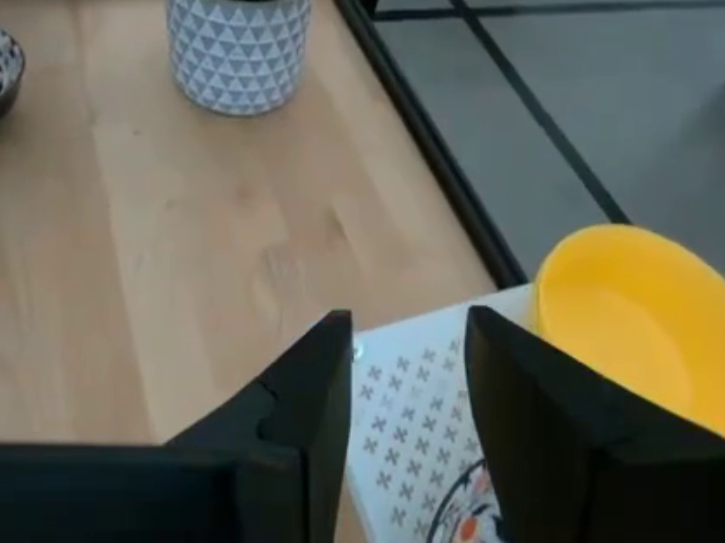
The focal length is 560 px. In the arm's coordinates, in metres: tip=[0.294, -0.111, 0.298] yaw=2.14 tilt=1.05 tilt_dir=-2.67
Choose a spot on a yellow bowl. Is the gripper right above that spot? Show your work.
Yellow bowl: at (651, 335)
Spot straight below the gripper: below the image
Error right in the image ≈ 0.186 m
Error up in the image ≈ 0.097 m
Image right, in the arm's axes = (cos(yaw), sin(yaw)) = (cos(2.14), sin(2.14)) = (-0.539, 0.842)
Image up, in the arm's axes = (-sin(yaw), cos(yaw)) = (-0.842, -0.539)
Move = error right · image right + error up · image up = 0.186 · (-0.539, 0.842) + 0.097 · (-0.842, -0.539) = (-0.182, 0.104) m
New position = tip + move = (0.294, -0.111) + (-0.182, 0.104) = (0.112, -0.007) m
Length of the move = √((-0.182)² + 0.104²) = 0.210 m
Lined up (within 0.02 m)? 0.210 ≥ 0.02, so no
